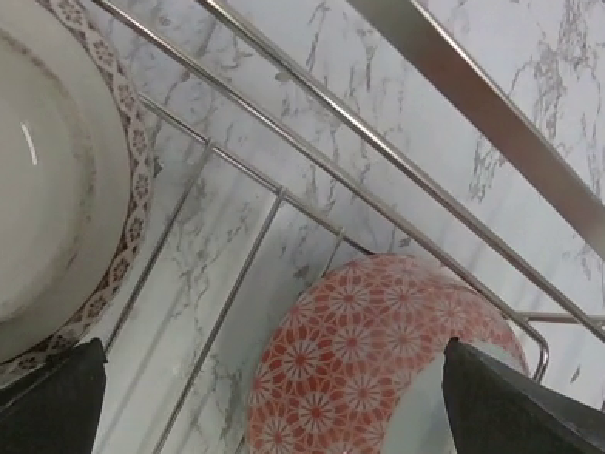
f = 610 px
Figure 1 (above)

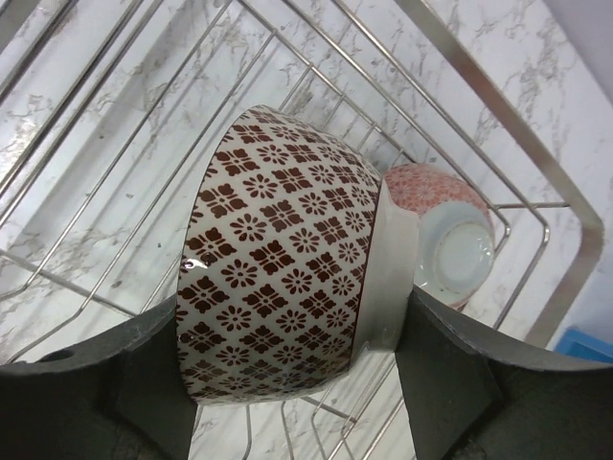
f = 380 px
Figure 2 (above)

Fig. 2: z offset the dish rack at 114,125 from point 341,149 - 0.102 m
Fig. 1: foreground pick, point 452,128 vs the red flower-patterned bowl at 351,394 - the red flower-patterned bowl at 351,394
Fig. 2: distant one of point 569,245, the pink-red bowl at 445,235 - point 569,245
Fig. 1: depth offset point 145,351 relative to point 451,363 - 0.067 m
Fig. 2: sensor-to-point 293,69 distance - 0.261 m
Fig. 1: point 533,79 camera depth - 0.311 m
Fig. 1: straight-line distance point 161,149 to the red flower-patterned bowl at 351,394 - 0.103 m
